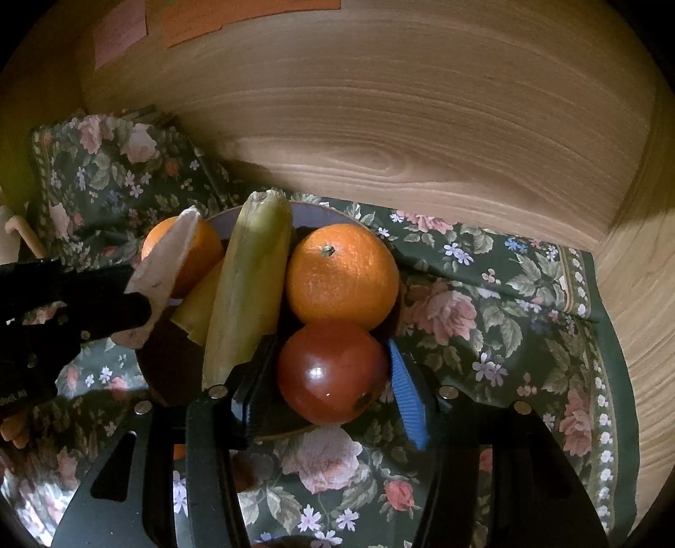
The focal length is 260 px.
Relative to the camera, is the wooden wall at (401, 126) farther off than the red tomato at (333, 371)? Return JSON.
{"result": true}

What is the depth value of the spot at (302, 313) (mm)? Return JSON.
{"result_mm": 132}

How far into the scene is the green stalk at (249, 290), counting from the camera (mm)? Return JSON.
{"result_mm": 120}

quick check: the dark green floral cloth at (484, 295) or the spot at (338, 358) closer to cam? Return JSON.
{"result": "spot at (338, 358)"}

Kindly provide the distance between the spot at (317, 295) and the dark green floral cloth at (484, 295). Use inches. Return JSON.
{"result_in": 5.6}

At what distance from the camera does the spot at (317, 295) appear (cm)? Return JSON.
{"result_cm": 12.8}

